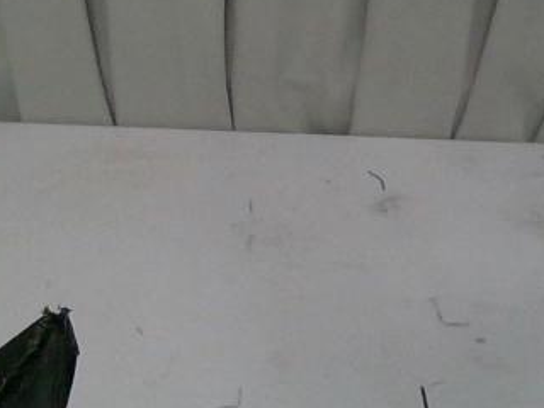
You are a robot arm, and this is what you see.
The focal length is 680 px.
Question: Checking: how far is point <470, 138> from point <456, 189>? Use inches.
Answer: 3.9in

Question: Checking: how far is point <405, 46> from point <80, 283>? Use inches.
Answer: 13.9in

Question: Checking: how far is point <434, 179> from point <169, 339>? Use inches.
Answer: 12.1in

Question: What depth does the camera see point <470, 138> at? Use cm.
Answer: 69.5cm

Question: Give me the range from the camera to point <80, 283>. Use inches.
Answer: 19.7in

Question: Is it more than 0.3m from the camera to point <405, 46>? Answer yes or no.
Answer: Yes

